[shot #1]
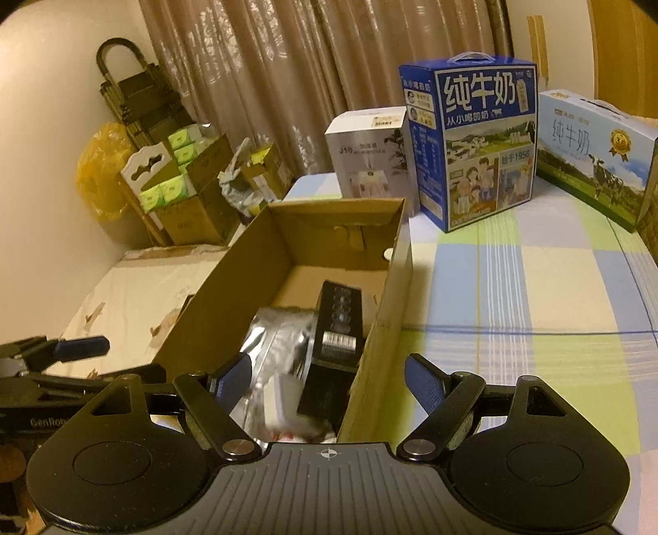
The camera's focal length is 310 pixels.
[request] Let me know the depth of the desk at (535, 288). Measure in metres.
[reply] 0.375 meters
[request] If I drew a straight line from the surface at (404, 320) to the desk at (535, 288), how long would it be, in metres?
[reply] 0.205 meters
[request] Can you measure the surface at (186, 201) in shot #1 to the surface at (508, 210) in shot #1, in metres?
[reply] 1.104 meters
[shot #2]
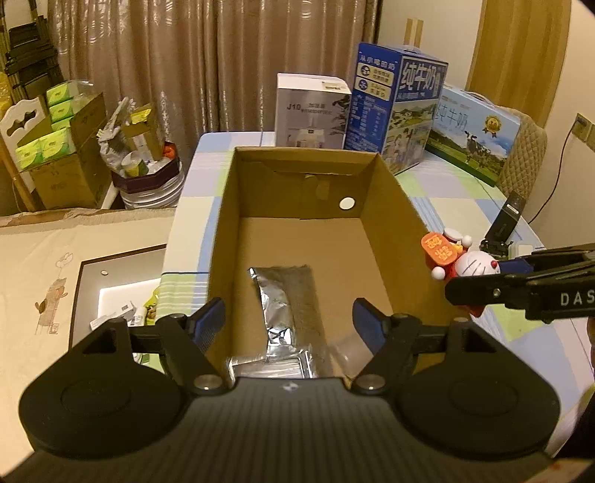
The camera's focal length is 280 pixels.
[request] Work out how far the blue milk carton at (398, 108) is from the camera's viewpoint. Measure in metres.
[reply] 0.438 meters
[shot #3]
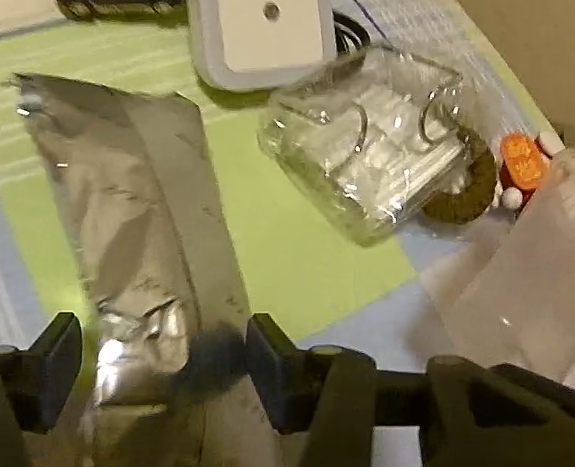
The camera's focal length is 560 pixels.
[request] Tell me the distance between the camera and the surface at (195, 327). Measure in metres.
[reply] 0.136 meters
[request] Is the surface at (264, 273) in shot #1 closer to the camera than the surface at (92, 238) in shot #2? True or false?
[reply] true
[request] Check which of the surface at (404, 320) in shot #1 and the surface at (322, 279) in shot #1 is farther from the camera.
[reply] the surface at (322, 279) in shot #1
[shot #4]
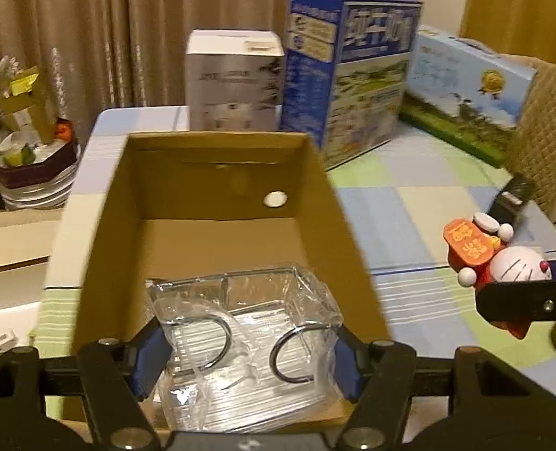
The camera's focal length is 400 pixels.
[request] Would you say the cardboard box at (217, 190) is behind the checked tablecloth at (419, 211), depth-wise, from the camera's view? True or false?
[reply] false
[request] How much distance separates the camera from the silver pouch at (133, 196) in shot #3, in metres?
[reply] 0.140 meters
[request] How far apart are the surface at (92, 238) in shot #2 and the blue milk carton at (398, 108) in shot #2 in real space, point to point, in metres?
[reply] 0.940 meters
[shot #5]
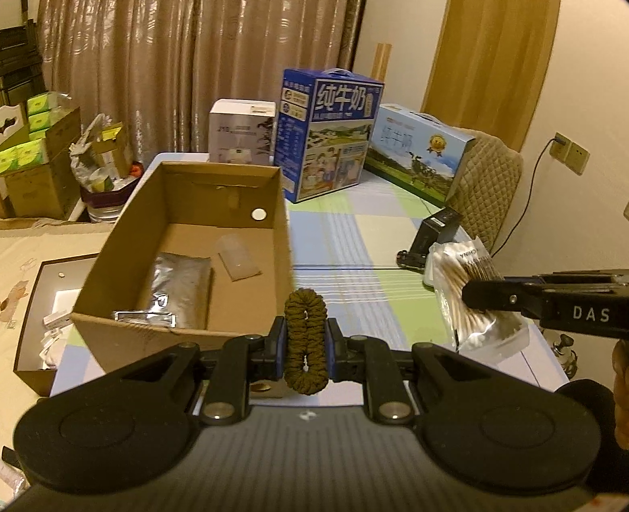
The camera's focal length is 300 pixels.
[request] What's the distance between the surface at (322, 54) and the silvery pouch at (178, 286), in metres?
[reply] 1.455 meters
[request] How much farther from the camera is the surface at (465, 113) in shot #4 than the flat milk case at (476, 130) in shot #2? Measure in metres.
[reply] 0.134 meters
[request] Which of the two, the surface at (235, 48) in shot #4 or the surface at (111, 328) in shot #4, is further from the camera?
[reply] the surface at (235, 48) in shot #4
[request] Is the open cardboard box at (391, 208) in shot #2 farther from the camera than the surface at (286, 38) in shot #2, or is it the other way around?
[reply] the surface at (286, 38) in shot #2
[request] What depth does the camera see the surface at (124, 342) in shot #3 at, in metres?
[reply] 0.123 meters
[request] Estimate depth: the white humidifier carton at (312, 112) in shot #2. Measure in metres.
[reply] 0.471 meters
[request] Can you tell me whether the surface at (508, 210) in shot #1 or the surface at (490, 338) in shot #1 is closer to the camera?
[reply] the surface at (490, 338) in shot #1
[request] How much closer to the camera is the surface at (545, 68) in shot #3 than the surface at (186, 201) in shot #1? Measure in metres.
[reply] 0.303 meters
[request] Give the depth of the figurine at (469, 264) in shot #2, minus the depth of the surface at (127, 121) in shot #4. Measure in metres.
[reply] -0.532 meters
